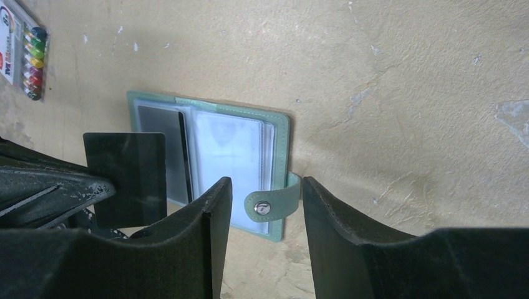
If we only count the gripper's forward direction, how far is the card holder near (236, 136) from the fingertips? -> Around 5 centimeters.
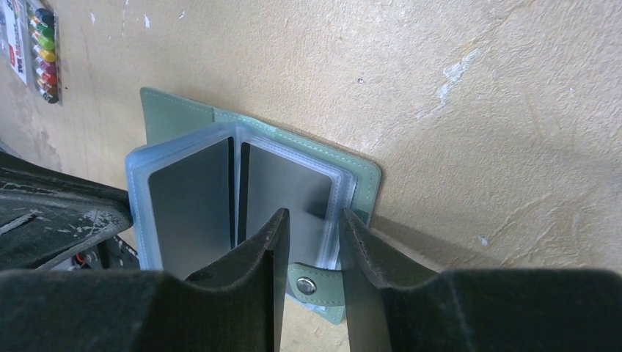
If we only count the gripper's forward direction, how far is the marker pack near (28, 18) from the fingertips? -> Around 19 centimeters.
